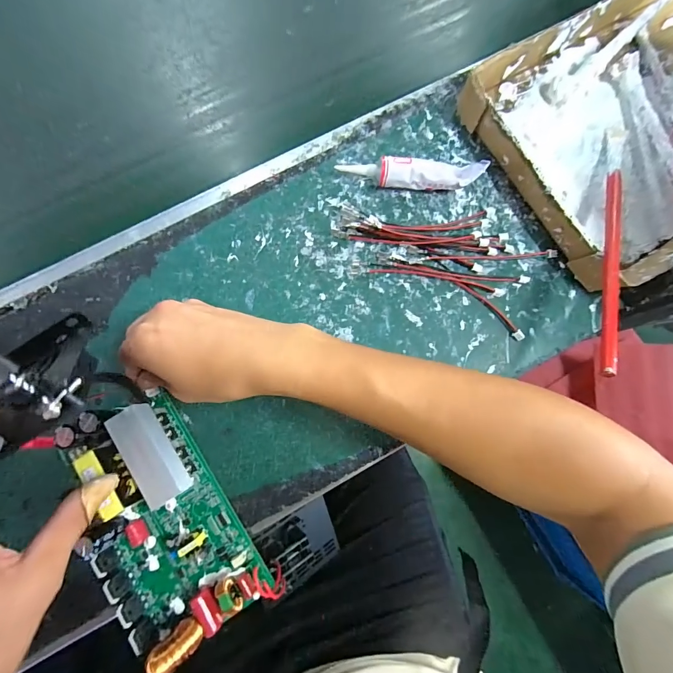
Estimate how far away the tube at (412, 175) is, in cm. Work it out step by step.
Edges: (334, 168), (482, 174)
Real size ≈ 13.5 cm
Apparent size = sqrt((482 - 334)^2 + (174 - 168)^2) = 148 px
Focal length ≈ 360 px
Depth = focal length * real size / apparent size = 360 * 13.5 / 148 = 32.8 cm
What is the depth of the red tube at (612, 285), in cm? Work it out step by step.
Edges: (615, 170), (608, 376)
Real size ≈ 16.2 cm
Apparent size = sqrt((615 - 608)^2 + (376 - 170)^2) = 206 px
Depth = focal length * real size / apparent size = 360 * 16.2 / 206 = 28.3 cm
